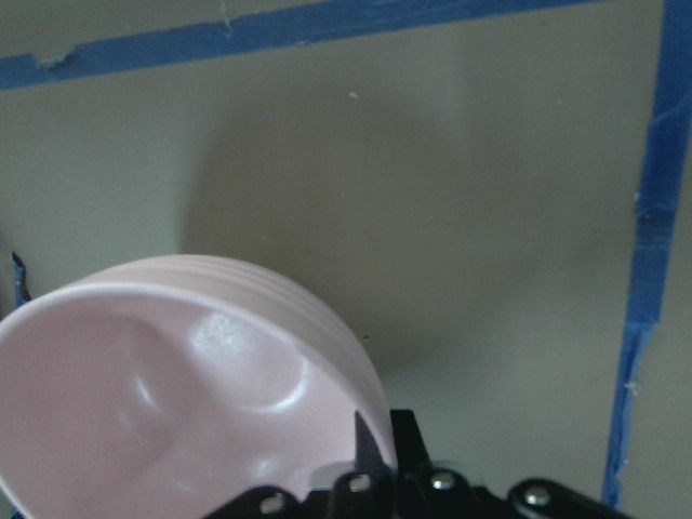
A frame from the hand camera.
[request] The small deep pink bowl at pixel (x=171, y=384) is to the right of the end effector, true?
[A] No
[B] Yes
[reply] A
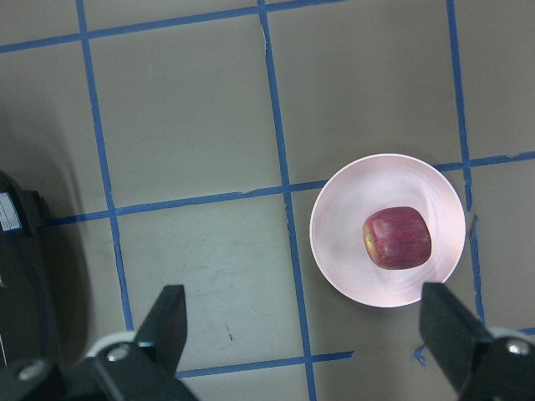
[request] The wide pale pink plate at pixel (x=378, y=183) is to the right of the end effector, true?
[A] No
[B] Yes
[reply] B
